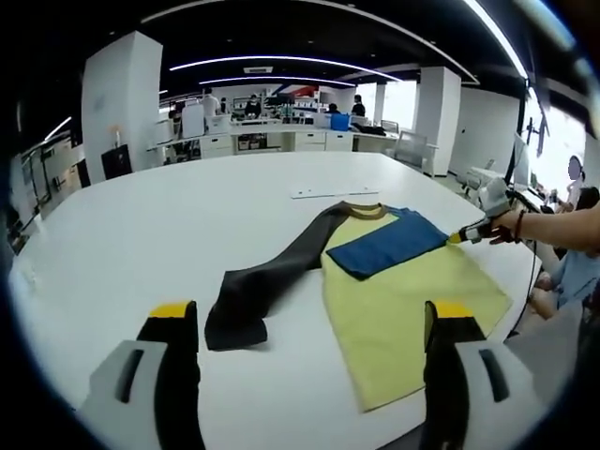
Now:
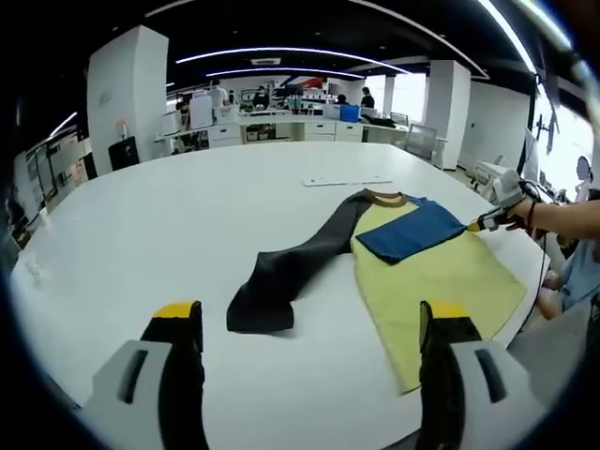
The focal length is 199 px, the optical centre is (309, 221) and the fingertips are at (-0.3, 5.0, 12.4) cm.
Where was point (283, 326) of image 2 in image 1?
[257, 340]
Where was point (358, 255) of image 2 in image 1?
[327, 271]
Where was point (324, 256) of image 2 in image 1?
[293, 273]
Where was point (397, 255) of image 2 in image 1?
[367, 270]
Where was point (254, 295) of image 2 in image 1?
[224, 315]
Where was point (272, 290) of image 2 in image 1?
[240, 309]
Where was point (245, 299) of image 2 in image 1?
[216, 319]
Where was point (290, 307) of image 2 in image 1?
[262, 323]
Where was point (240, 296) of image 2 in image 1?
[212, 316]
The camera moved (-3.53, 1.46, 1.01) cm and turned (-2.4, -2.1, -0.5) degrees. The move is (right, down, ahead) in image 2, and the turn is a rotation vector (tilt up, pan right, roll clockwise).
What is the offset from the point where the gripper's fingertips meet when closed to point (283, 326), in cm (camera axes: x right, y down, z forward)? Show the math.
In image 1: (257, 340)
Lens distortion: too large to triangulate
Depth ≈ 21.6 cm
Right of the camera ≈ -3.2 cm
Down from the camera ≈ 12.7 cm
From the fingertips = (right, down, depth) − fingertips = (-3.2, 12.7, 21.6) − (-0.3, 5.0, 12.4) = (-2.9, 7.7, 9.2) cm
Between the fingers? no
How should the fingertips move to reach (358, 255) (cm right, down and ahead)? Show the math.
In image 1: (327, 271)
Lens distortion: too large to triangulate
Depth ≈ 32.2 cm
Right of the camera ≈ 8.2 cm
Down from the camera ≈ 5.7 cm
From the fingertips = (right, down, depth) − fingertips = (8.2, 5.7, 32.2) − (-0.3, 5.0, 12.4) = (8.5, 0.7, 19.8) cm
Between the fingers? no
